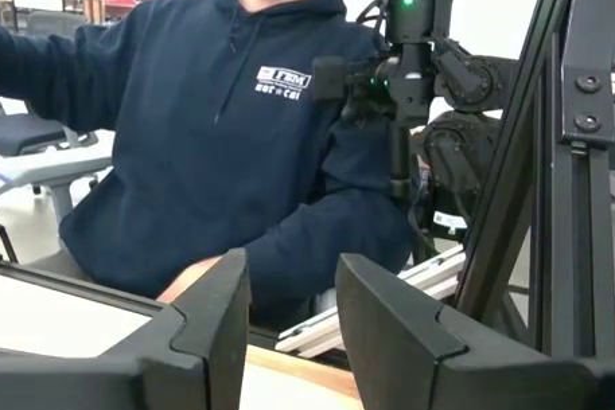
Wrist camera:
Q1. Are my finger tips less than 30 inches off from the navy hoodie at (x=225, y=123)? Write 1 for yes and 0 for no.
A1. 1

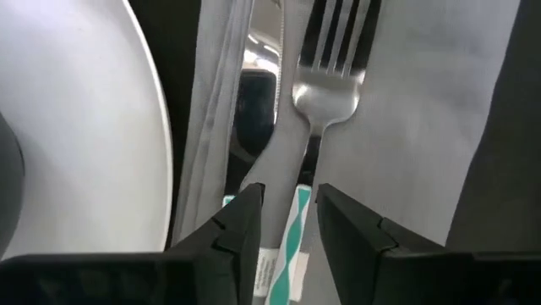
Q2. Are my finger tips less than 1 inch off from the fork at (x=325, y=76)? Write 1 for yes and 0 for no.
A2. 0

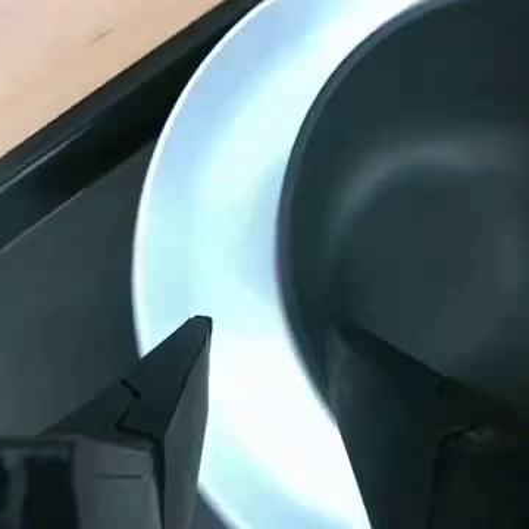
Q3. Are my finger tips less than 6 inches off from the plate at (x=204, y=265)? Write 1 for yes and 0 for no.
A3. 1

